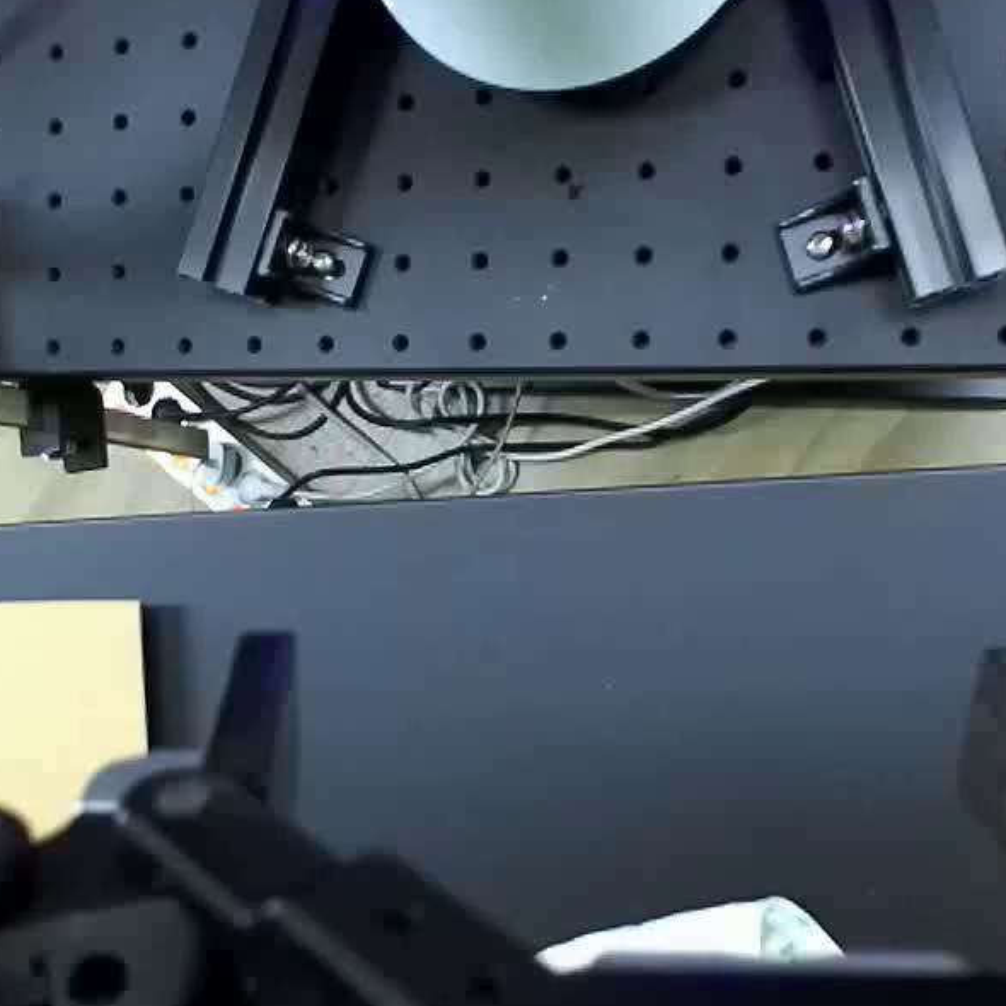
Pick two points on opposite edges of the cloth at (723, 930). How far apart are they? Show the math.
Physical size ≈ 9.1 cm
Opposite edges: (571, 940), (819, 925)
Size in the image = √((819 - 571)² + (940 - 925)²) = 248 px
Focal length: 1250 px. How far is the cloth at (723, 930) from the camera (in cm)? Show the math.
Depth = focal length × physical size / size in the image = 1250 × 9.1 / 248 = 45.9 cm
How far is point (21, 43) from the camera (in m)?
0.557
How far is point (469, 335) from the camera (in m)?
0.494
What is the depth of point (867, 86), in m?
0.430
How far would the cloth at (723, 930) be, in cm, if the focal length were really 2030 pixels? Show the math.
Depth = focal length × physical size / size in the image = 2030 × 9.1 / 248 = 74.5 cm
